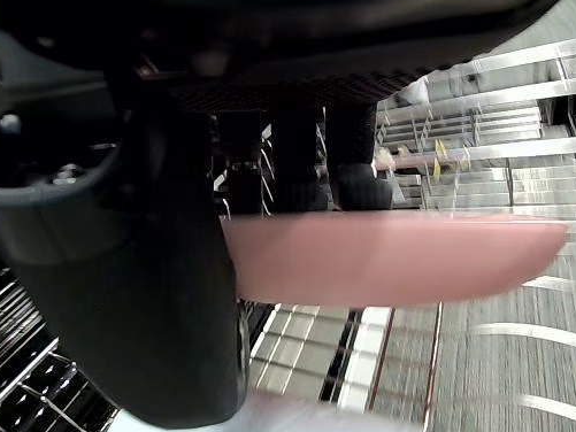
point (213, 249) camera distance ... 6.4 cm
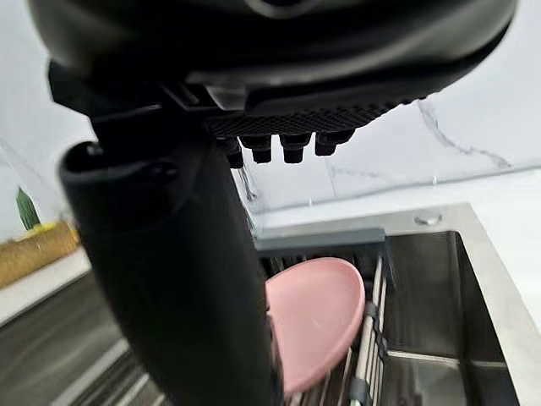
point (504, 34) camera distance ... 5.4 cm
